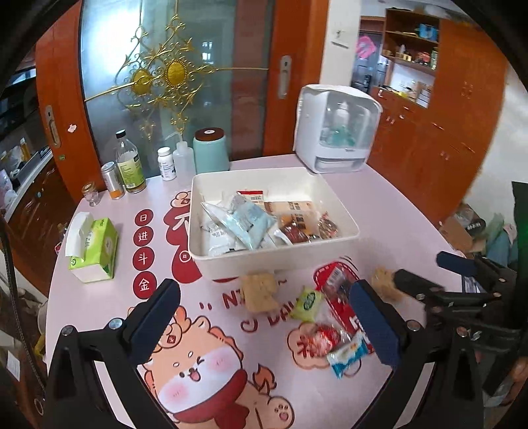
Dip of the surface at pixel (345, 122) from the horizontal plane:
74 deg
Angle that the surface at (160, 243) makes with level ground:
0 deg
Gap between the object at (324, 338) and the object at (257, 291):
0.07 m
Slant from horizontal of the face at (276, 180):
87 deg
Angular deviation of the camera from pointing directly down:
47 deg
